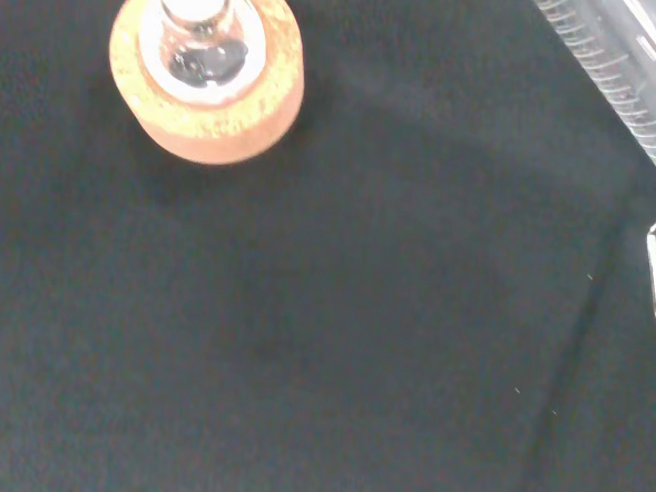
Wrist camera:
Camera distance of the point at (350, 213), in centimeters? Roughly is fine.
30
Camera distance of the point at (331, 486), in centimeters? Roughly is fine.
27
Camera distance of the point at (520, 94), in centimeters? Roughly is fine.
32
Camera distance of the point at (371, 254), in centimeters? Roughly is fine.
30
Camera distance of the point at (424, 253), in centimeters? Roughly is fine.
30
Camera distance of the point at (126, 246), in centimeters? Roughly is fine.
29
